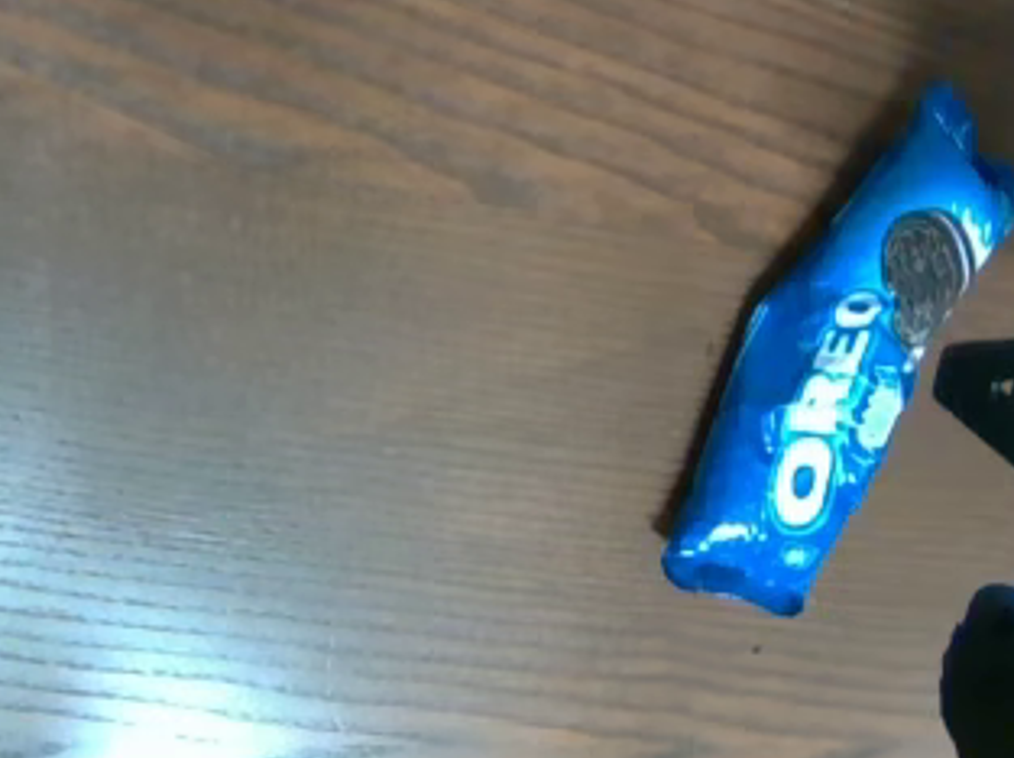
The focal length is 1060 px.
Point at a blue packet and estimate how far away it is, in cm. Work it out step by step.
Position in the image: (847, 319)
Opposite edges: (702, 592), (971, 123)
Apparent size = √((971 - 702)² + (592 - 123)²) = 541 px
Actual size ≈ 18.7 cm
Distance = focal length × actual size / apparent size = 1060 × 18.7 / 541 = 36.6 cm
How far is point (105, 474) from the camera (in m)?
0.313
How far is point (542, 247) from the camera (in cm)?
34.7
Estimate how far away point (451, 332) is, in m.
0.340
